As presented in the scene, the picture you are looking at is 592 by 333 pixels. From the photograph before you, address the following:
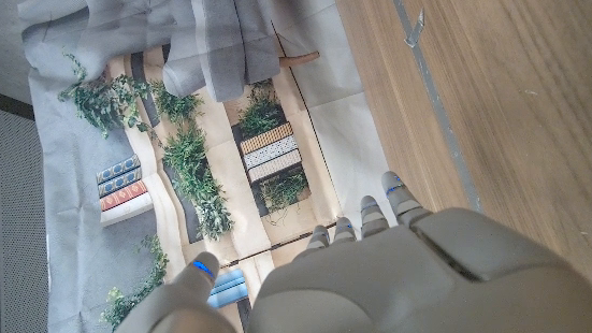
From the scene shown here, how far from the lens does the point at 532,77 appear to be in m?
0.144

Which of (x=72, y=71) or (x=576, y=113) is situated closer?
(x=576, y=113)

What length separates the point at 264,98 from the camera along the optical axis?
570 millimetres

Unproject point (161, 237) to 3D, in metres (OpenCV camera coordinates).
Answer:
(-0.322, 0.160, 0.574)

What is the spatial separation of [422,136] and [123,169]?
68.8 centimetres

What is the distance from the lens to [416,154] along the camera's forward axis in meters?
0.349

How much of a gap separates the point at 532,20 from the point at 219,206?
0.548 m

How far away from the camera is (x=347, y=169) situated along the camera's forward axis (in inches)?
20.67

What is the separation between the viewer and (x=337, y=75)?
0.585 metres

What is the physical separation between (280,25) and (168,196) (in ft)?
1.619

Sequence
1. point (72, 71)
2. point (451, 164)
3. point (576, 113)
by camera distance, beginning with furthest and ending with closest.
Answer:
1. point (72, 71)
2. point (451, 164)
3. point (576, 113)

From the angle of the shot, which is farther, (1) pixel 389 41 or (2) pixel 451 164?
(1) pixel 389 41

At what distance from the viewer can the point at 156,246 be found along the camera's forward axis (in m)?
0.568

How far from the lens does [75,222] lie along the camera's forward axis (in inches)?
24.35

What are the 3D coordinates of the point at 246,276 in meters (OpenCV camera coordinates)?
(-0.114, 0.236, 0.540)

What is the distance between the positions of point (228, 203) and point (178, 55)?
0.372 metres

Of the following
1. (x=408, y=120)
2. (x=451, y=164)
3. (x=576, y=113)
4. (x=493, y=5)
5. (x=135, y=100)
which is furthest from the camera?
(x=135, y=100)

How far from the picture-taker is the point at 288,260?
0.524 m

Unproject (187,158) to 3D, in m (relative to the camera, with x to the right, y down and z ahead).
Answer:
(-0.253, -0.015, 0.571)

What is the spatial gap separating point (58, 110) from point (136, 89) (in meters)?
0.266

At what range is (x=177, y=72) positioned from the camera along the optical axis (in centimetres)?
60.3

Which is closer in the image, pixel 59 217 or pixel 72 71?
pixel 59 217

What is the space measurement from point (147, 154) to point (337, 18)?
56.2cm
